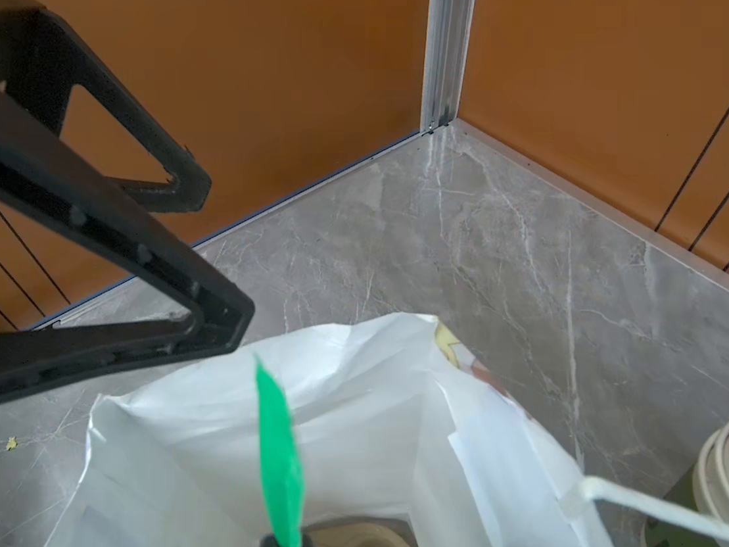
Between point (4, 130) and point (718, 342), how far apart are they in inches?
21.56

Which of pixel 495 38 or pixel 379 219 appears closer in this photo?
pixel 379 219

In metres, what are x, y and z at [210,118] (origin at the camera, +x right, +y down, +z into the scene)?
(-0.193, -0.179, 0.531)

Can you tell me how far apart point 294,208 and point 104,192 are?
531 mm

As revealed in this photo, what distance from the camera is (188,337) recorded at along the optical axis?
100mm

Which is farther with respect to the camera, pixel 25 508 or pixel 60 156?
pixel 25 508

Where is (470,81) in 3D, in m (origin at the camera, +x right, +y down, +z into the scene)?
(0.148, -0.264, 0.713)

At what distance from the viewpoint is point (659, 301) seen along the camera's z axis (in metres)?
0.49

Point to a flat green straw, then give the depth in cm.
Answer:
[279,468], 8.6 cm

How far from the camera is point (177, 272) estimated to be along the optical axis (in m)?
0.09

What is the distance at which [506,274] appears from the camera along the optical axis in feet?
1.69

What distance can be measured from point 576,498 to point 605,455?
1.070ft

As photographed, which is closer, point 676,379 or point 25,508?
point 25,508

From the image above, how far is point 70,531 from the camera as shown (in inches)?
4.24

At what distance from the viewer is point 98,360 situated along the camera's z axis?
0.09 meters

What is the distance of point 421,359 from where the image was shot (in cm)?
15.8

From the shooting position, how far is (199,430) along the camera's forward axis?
157 mm

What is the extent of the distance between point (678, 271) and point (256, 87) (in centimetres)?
49.8
